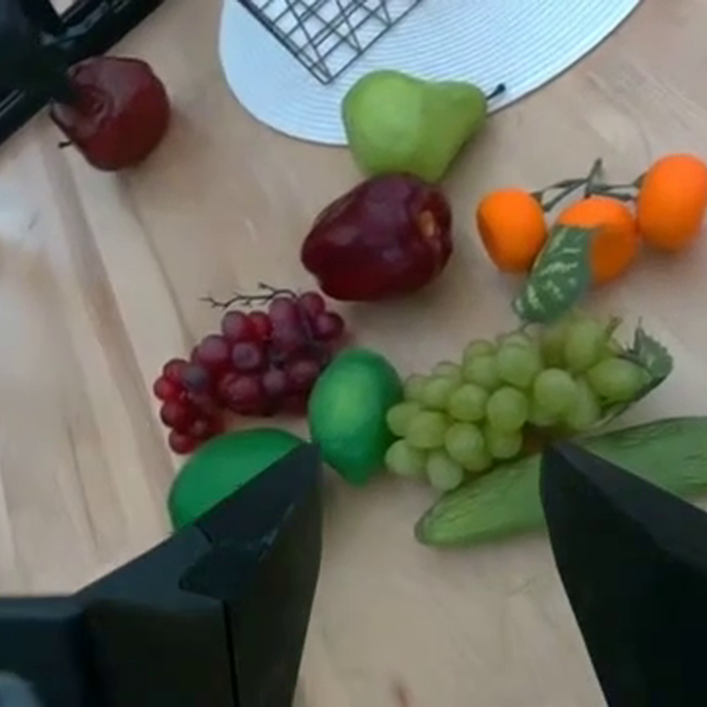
How far do the fingertips need to slide left or right to match up with the fruit at (378,244)?
-> 0.007 metres to the left
In the approach direction, what's the distance between the fingertips and the fruit at (378,244)?
A) 0.349 metres
B) 0.230 metres
-> B
How big is the sideways gap from the hand to the cucumber at (702,454), and which way?
A) 0.121 metres to the right
B) 0.121 metres to the left
-> A
If the hand keeps moving straight where it points, how far until the fingertips are level with the cucumber at (702,454)?
A) 0.258 metres
B) 0.126 metres
-> B
